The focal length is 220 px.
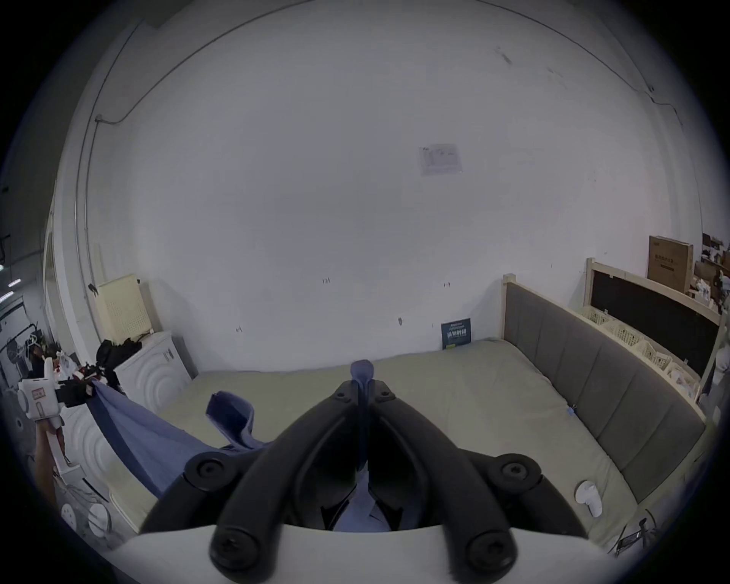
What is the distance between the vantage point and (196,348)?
1.28 meters

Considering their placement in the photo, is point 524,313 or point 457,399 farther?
point 524,313

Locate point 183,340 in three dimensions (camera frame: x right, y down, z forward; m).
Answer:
(-1.426, 0.381, 1.274)

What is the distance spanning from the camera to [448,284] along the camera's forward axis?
3.550 feet

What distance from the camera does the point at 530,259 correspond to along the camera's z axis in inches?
40.06

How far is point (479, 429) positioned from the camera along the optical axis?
564 mm

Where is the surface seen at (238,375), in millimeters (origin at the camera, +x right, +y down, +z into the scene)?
(-798, 528, 1152)

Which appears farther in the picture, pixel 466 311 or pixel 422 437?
pixel 466 311

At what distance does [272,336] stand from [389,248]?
848 millimetres

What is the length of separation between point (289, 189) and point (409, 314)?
90.6 centimetres

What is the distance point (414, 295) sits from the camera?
110.6cm

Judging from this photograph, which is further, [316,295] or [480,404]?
[316,295]

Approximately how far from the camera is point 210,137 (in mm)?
875

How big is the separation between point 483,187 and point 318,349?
1284 mm

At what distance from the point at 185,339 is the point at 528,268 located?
241.5 cm

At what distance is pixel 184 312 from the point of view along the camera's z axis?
1205 millimetres

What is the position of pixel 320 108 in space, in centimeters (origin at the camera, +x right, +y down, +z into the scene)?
(-23.2, -95.6, 84.4)

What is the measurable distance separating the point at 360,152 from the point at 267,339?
1.17 meters

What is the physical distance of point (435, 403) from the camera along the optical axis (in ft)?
2.43

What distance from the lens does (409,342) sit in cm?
117.7

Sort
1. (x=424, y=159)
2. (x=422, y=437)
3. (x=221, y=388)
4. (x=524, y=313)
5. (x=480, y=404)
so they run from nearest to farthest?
(x=422, y=437) < (x=480, y=404) < (x=524, y=313) < (x=424, y=159) < (x=221, y=388)

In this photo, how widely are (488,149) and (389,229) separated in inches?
28.64

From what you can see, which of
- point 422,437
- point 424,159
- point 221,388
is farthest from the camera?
point 221,388
